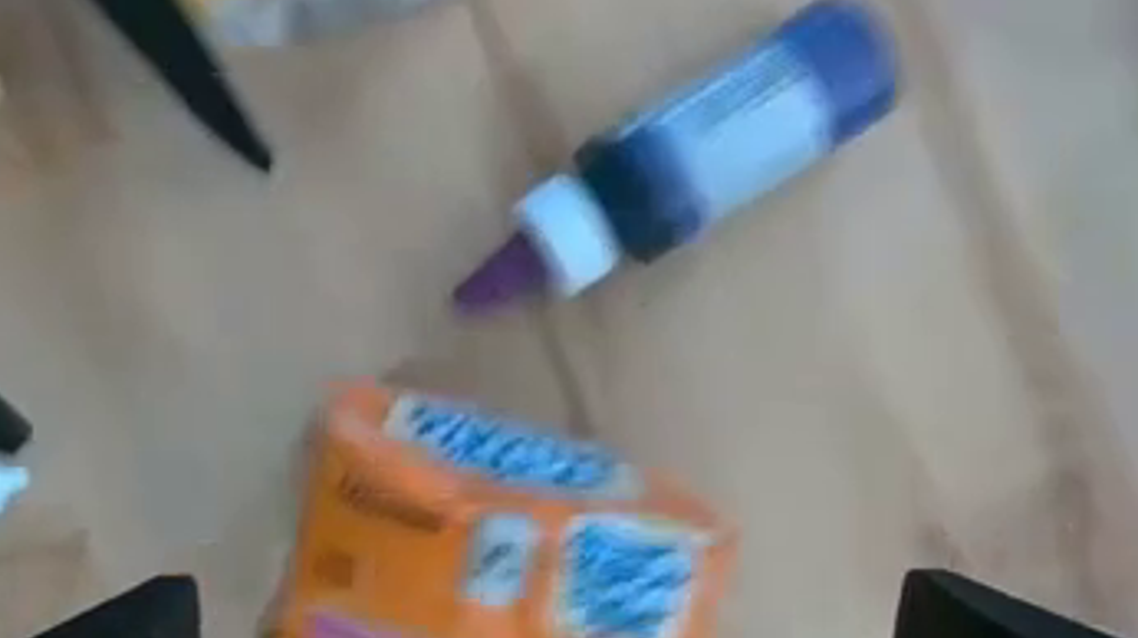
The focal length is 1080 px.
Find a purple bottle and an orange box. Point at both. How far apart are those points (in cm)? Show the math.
Purple bottle: pixel (695, 159), depth ≈ 25.4 cm
Orange box: pixel (504, 583), depth ≈ 15.8 cm
Offset in the image plane ≈ 10.1 cm
Depth offset = 25.4 − 15.8 = 9.6 cm
Total distance = √(offset in the image plane² + depth offset²) = √(10.1² + 9.6²) = 13.9 cm
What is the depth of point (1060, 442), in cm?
29.2
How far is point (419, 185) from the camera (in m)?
0.283
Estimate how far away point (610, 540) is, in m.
0.159
